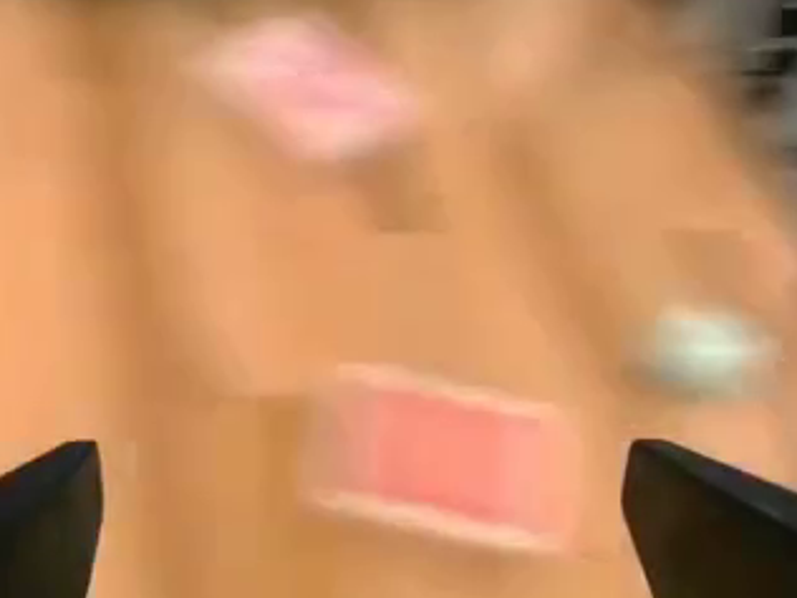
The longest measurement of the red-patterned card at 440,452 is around 10.3 cm.
